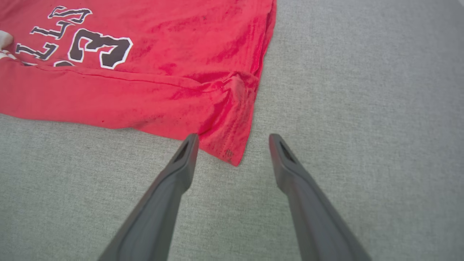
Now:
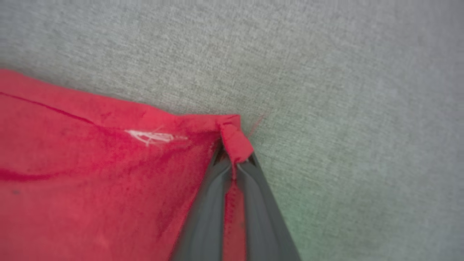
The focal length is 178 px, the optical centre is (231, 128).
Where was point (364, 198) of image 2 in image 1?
[339, 52]
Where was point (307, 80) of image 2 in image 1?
[287, 13]
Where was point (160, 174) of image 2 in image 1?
[231, 53]
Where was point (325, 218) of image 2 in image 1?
[320, 63]
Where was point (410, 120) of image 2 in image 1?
[350, 19]
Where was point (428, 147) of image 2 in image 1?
[369, 29]
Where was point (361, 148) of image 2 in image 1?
[326, 32]
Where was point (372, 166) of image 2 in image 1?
[336, 39]
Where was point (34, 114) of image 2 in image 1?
[175, 40]
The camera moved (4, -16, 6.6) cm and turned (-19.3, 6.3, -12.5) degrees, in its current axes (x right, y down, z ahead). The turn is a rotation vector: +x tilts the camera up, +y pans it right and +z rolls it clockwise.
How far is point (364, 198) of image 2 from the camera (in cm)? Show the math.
In image 1: (339, 52)
Lens distortion: small
With the camera's turn undone = (339, 52) rotated by (19.3, -6.3, 12.5) degrees = (354, 5)
Disparity in y = 5 − 198 = -193 px
Pixels from centre = 5 − 128 = -123 px
Depth = (focal length × move down − pixels from centre × move ahead) / disparity = (178 × (-16) − (-123) × 6.6) / (-193) = (-2848 − (-811.8)) / (-193) = -2036.2 / (-193) = 10.6 cm
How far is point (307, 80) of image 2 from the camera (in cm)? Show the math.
In image 1: (287, 13)
Lens distortion: small
With the camera's turn undone = (287, 13) rotated by (19.3, -6.3, 12.5) degrees = (319, -71)
Disparity in y = -71 − 80 = -151 px
Pixels from centre = -71 − 128 = -199 px
Depth = (focal length × move down − pixels from centre × move ahead) / disparity = (178 × (-16) − (-199) × 6.6) / (-151) = (-2848 − (-1313.4)) / (-151) = -1534.6 / (-151) = 10.2 cm
